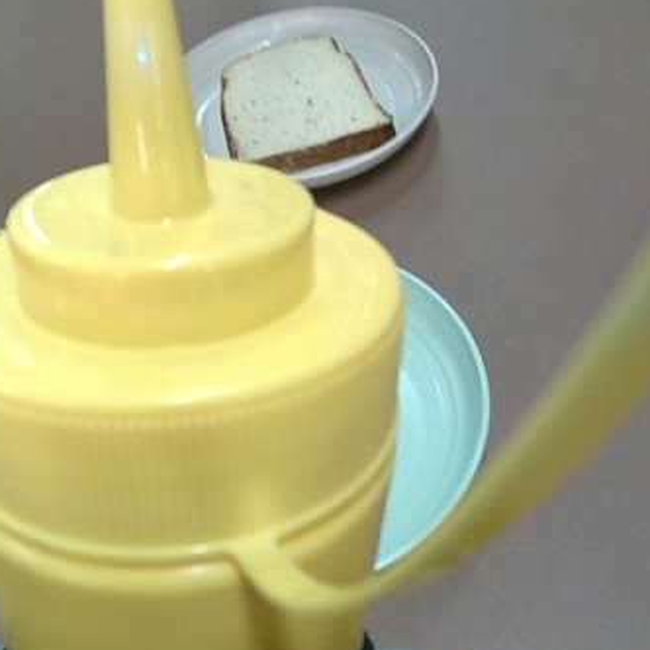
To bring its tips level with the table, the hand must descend 6.7 inches.
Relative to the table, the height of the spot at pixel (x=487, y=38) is 0.0 inches.
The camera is 13.0 inches above the table.
